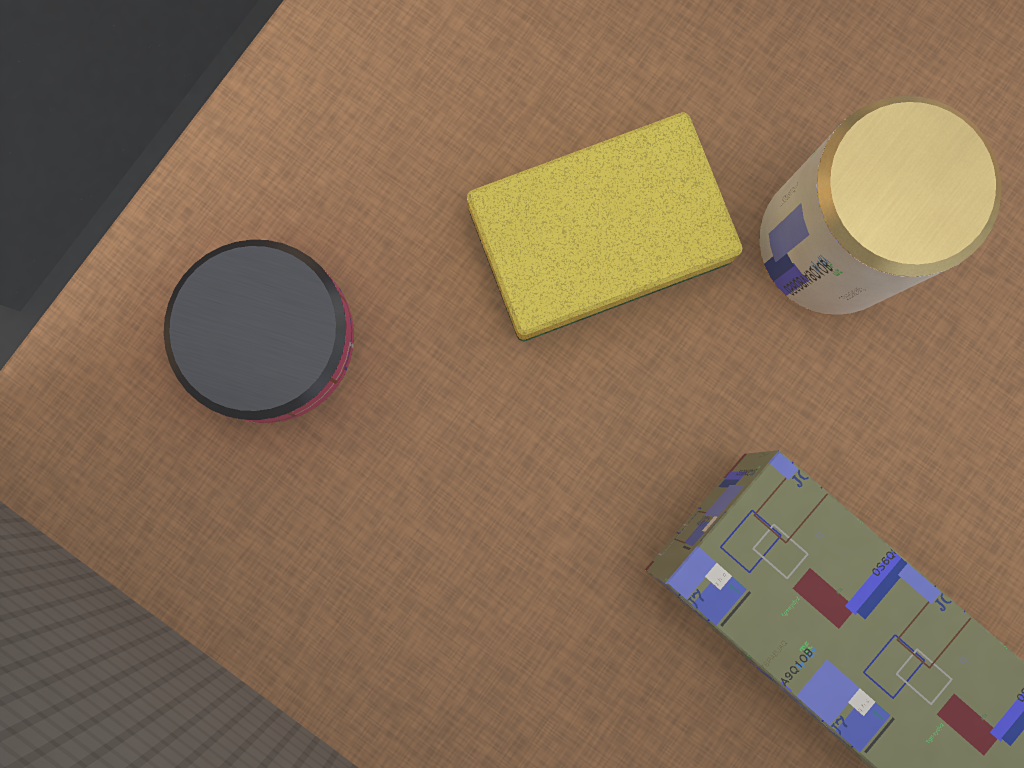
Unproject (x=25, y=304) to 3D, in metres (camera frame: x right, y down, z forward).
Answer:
(-0.561, -0.092, 1.252)

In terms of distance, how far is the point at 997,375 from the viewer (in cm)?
53.6

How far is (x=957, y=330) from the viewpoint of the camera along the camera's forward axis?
1.764 ft

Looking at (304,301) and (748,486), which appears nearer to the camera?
(748,486)

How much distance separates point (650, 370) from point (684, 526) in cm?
7.8

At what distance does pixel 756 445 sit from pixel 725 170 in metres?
0.138

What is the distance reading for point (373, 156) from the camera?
0.545 metres

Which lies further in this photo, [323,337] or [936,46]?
[936,46]

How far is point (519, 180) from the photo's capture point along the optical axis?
1.694ft

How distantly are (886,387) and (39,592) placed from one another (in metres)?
0.401

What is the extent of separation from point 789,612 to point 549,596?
0.121 m

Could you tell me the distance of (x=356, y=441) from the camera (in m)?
0.532

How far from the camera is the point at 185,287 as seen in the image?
1.652 feet

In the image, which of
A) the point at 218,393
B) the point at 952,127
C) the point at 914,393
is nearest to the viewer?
the point at 952,127

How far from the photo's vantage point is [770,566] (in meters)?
0.457

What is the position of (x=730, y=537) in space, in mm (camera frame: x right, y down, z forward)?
(92, 65, 458)

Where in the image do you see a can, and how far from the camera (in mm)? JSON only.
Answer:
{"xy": [881, 206], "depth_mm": 431}

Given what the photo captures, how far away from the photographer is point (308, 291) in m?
0.503
